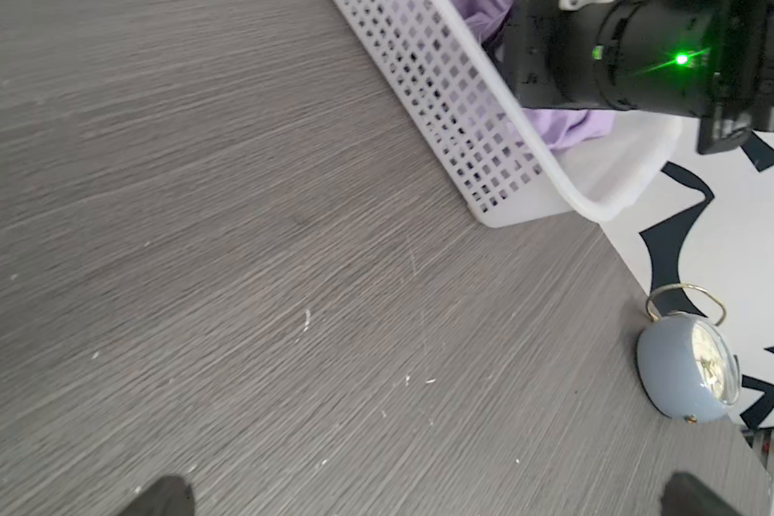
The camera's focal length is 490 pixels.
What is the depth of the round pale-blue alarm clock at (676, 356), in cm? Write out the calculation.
True span ≈ 8.4 cm
Edge pixels: (636, 367), (727, 343)
Apparent span = √((727 − 636)² + (367 − 343)²) = 94 px
Depth = focal length × true span / apparent span = 490 × 8.4 / 94 = 43.8 cm
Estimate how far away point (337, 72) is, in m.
0.380
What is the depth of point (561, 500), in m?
0.336
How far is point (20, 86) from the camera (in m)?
0.247
